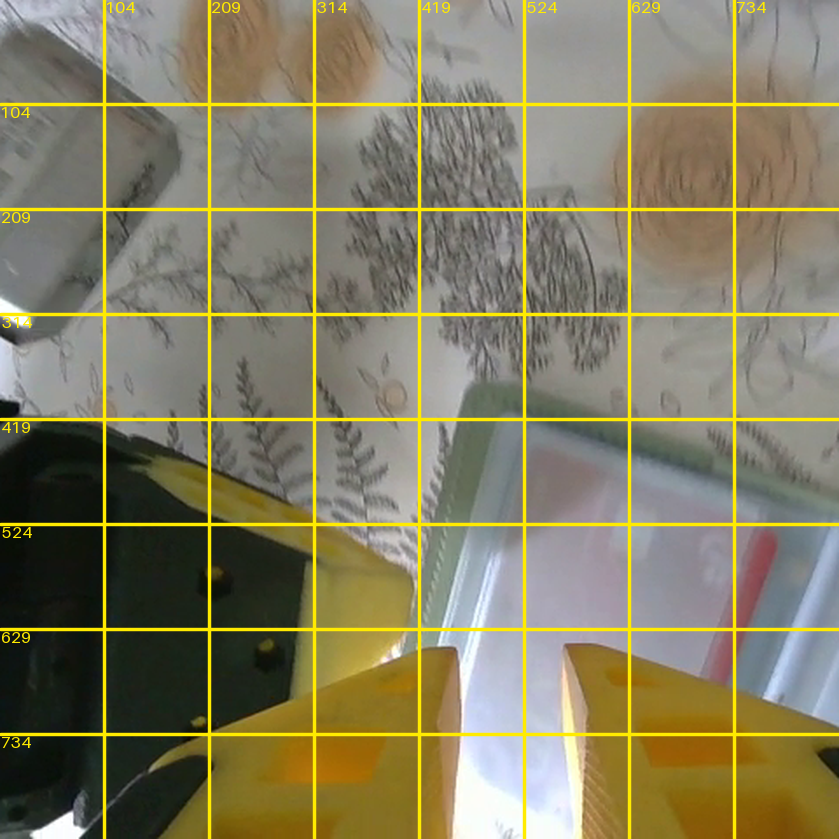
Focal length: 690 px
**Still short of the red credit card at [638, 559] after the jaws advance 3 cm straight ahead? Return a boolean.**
true

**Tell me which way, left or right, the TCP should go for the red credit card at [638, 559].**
right

